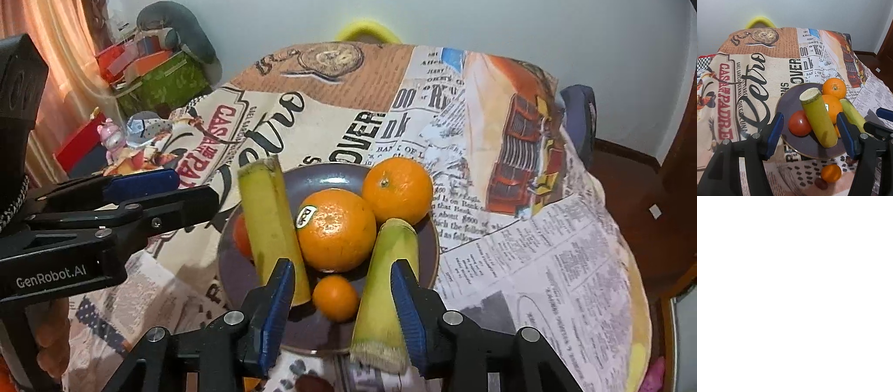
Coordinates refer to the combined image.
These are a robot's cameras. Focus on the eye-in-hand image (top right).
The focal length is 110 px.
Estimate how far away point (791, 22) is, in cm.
109.5
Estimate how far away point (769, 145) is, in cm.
6.8
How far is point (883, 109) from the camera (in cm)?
15.5
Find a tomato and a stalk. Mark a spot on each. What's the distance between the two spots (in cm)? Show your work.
Tomato: pixel (799, 123), depth ≈ 18.3 cm
Stalk: pixel (818, 118), depth ≈ 16.7 cm
Difference across the image ≈ 3.4 cm
Depth difference = 18.3 − 16.7 = 1.6 cm
Distance = √(difference across the image² + depth difference²) = √(3.4² + 1.6²) = 3.8 cm
